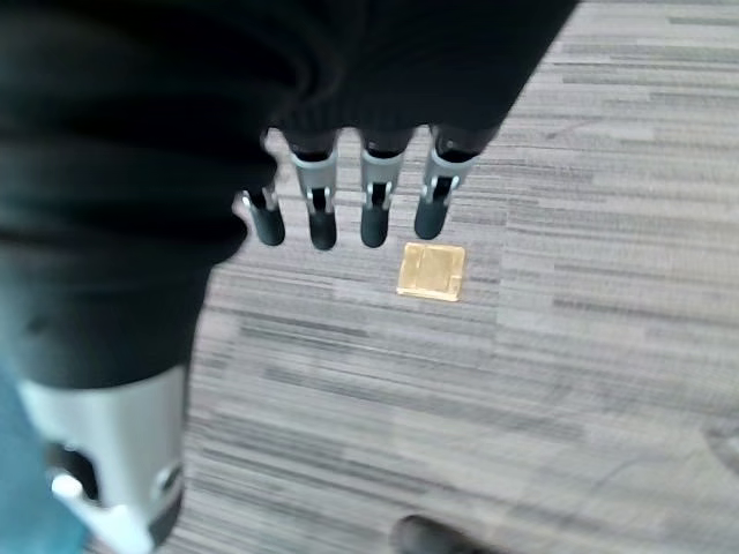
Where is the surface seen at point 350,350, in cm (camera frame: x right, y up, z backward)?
(-0.3, -9.6, -62.8)

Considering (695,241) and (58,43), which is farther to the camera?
(695,241)

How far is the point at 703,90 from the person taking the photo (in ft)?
2.170

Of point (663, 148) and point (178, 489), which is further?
point (663, 148)

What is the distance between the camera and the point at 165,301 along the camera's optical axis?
67 millimetres

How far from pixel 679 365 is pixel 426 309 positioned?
369 millimetres

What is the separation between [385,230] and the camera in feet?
0.589

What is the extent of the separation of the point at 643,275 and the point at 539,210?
0.188 m

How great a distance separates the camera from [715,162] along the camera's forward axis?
614mm

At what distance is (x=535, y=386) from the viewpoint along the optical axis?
55.6 cm

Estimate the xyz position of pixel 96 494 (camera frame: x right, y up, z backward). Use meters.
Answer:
(-0.049, -0.038, -0.070)

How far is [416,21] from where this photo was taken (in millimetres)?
60

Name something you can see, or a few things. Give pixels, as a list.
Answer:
- brass plate (431, 270)

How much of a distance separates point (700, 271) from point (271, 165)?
0.742 metres

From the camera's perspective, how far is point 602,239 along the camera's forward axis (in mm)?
608

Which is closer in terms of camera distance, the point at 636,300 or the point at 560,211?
the point at 636,300

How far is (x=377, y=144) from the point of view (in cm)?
12.1

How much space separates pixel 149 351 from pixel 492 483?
579mm
